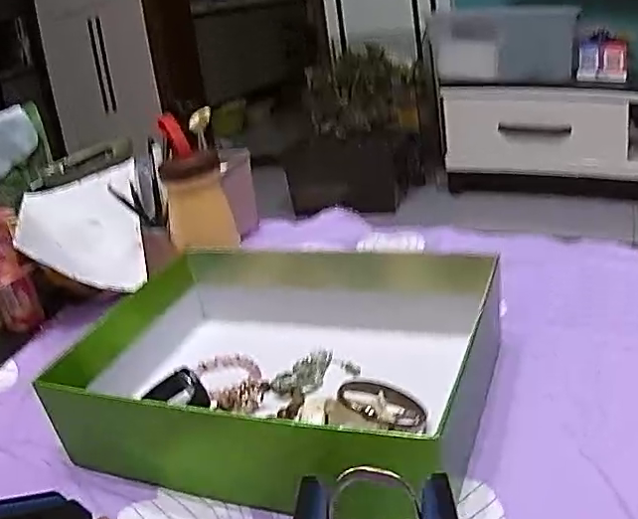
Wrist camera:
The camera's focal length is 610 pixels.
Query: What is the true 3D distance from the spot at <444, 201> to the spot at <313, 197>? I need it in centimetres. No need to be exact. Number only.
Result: 44
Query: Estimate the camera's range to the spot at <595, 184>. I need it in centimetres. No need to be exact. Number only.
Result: 184
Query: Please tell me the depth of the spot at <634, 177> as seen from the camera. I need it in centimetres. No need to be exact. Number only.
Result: 175
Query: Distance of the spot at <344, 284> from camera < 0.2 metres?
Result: No
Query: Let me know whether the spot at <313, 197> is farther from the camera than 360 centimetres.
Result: No
